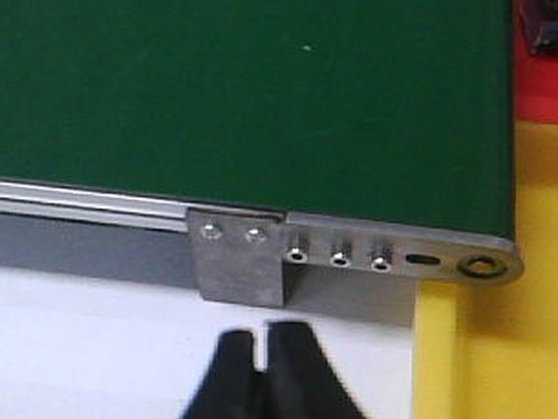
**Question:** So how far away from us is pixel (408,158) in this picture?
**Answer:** I'd say 316 mm.

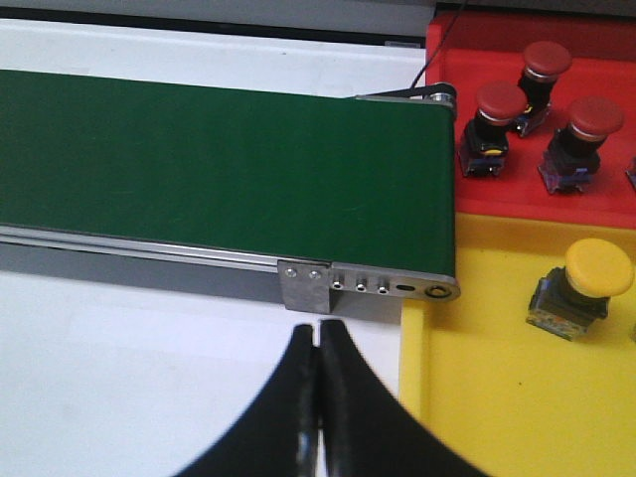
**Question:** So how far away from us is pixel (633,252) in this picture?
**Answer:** I'd say 372 mm.

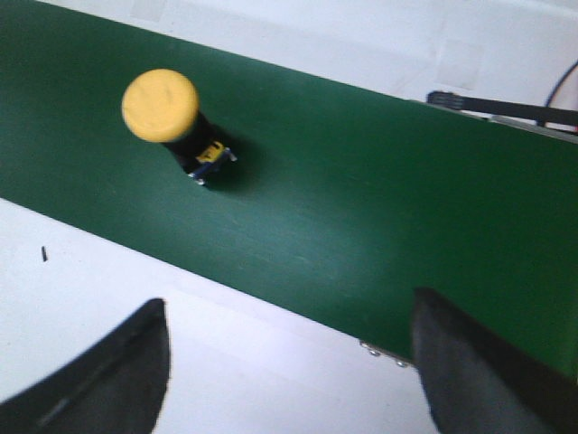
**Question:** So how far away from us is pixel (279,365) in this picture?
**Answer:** I'd say 321 mm.

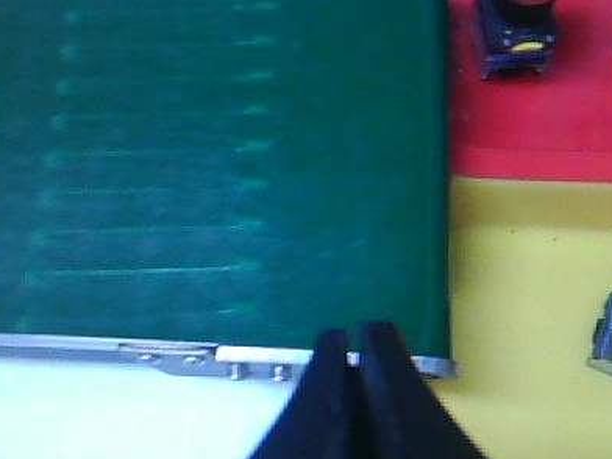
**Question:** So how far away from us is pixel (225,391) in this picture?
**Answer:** I'd say 330 mm.

